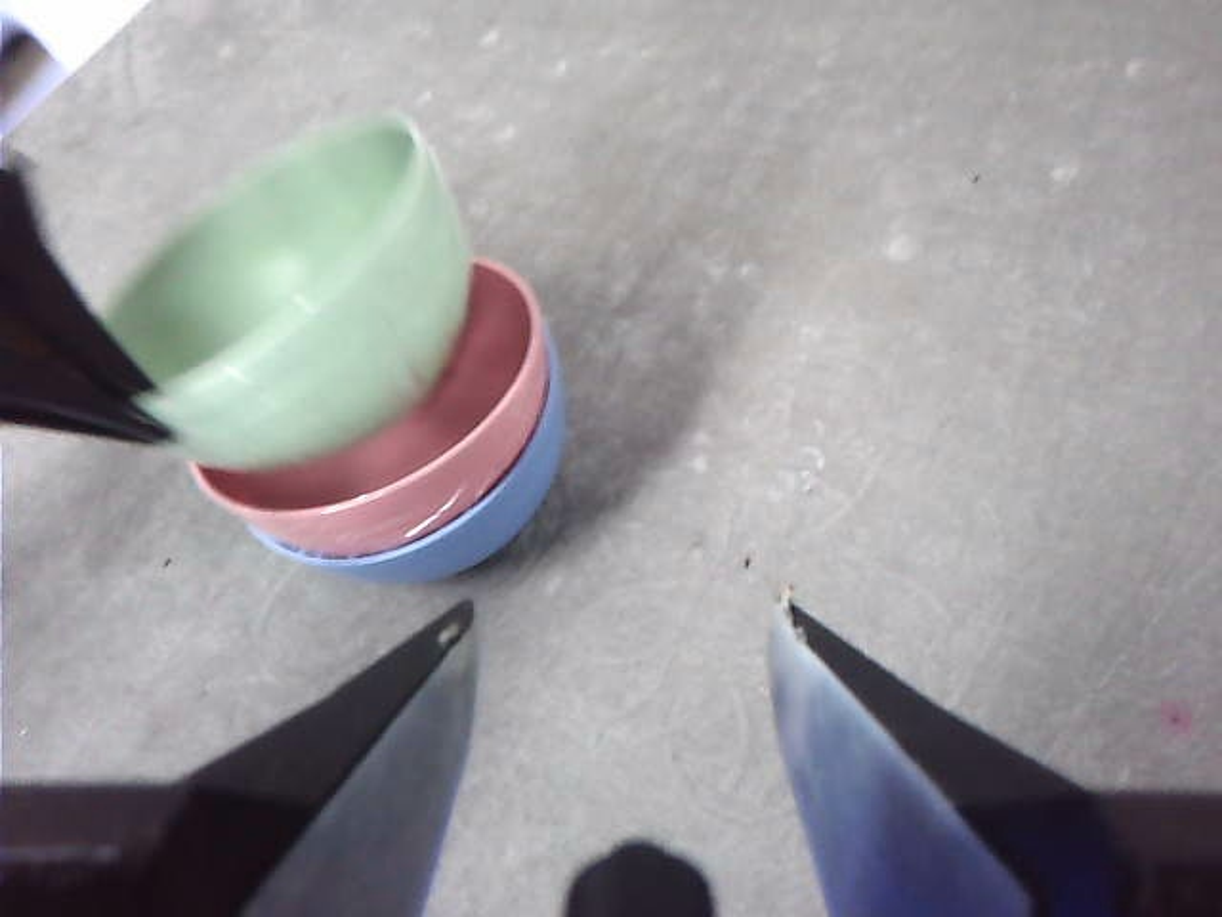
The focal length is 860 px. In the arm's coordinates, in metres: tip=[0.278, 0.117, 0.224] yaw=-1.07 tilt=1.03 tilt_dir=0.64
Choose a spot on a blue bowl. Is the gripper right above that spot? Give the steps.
Blue bowl: at (506, 505)
Spot straight below the gripper: (750, 891)
Offset right in the image ≈ -0.077 m
Offset up in the image ≈ 0.122 m
Image right, in the arm's axes = (cos(yaw), sin(yaw)) = (cos(-1.07), sin(-1.07)) = (0.480, -0.877)
Image up, in the arm's axes = (-sin(yaw), cos(yaw)) = (0.877, 0.480)
Move = offset right × image right + offset up × image up = -0.077 × (0.480, -0.877) + 0.122 × (0.877, 0.480) = (0.070, 0.126) m
Target = tip + move = (0.278, 0.117) + (0.070, 0.126) = (0.348, 0.243) m
Distance to move = √(0.070² + 0.126²) = 0.144 m
Lined up (within 0.02 m)? 0.144 ≥ 0.02, so no
